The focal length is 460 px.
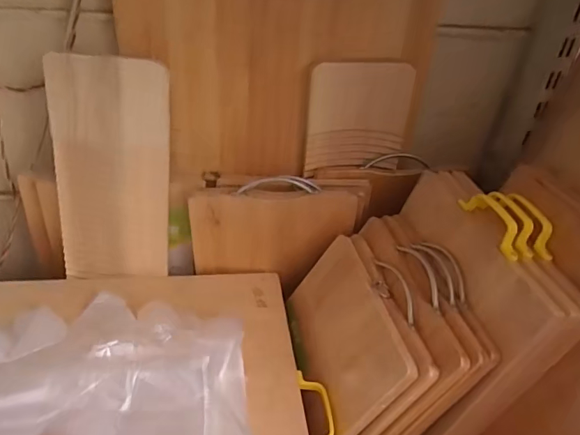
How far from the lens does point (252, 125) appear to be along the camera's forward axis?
0.73 m

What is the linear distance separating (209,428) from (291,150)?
0.44m

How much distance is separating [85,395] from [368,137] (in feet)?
1.79

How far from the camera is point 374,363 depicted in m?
0.57

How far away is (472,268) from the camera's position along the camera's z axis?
1.901 feet

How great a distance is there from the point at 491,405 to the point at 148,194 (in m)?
0.54

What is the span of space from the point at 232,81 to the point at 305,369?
0.45 m

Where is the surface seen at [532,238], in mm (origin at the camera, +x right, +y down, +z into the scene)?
(294, 26, 556)

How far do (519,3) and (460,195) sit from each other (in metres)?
0.33

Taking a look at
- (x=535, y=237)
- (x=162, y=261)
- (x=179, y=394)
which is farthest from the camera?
(x=162, y=261)

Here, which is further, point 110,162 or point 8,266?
point 8,266

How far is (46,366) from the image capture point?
531 mm

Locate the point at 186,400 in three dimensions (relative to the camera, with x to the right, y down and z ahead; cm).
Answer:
(-11.2, 19.8, 49.7)

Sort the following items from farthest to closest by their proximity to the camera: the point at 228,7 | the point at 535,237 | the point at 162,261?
the point at 162,261
the point at 228,7
the point at 535,237

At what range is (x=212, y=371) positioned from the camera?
0.54 m

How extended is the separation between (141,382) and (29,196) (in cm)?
38.0

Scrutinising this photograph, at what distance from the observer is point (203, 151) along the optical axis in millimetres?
741

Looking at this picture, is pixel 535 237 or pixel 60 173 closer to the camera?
pixel 535 237

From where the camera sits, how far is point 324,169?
2.474ft

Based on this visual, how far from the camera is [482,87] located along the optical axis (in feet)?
2.58

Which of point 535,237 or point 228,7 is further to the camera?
point 228,7

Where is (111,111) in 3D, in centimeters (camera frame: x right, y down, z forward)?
(-24.6, -14.5, 63.3)

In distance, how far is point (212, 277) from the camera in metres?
0.77
